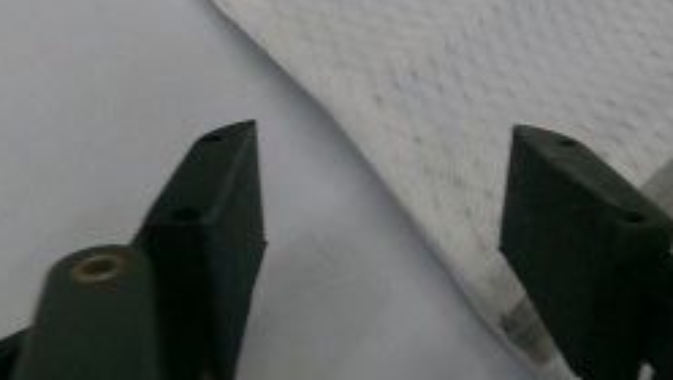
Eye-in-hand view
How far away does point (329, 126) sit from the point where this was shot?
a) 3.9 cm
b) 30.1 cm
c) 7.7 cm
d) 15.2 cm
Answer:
d
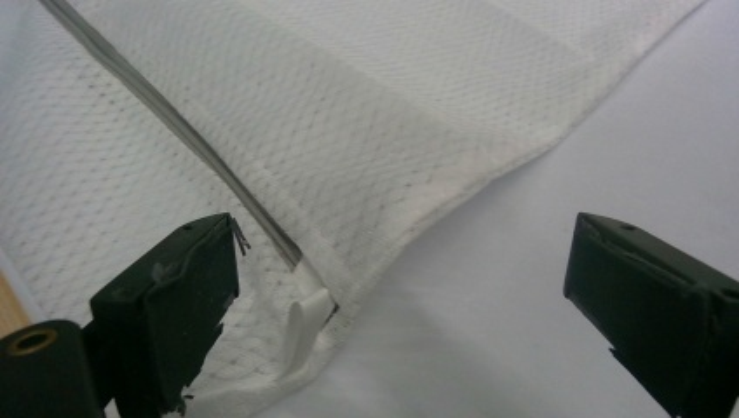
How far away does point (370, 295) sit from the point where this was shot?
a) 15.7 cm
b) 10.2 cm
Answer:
a
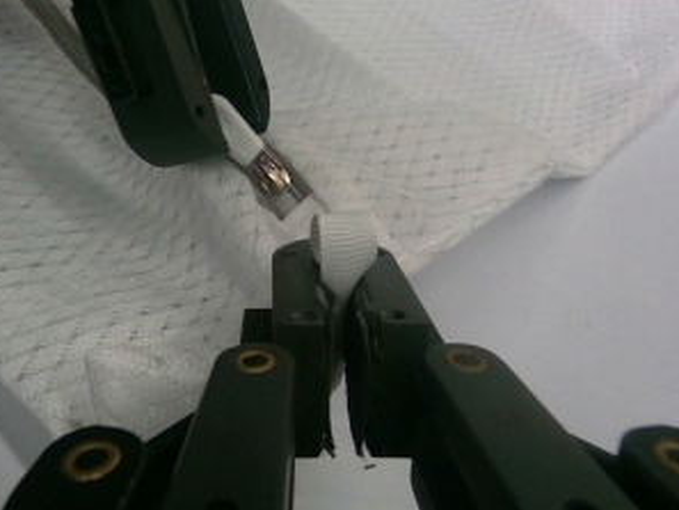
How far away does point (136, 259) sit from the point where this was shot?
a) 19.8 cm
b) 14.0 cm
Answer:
b
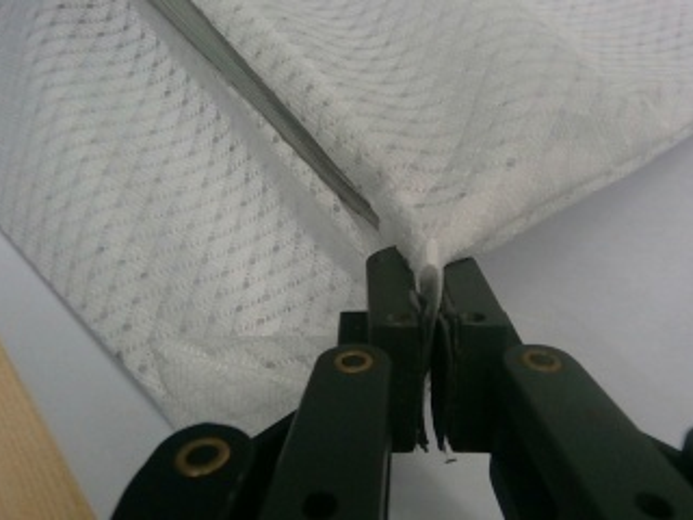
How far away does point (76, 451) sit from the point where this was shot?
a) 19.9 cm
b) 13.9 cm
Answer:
b
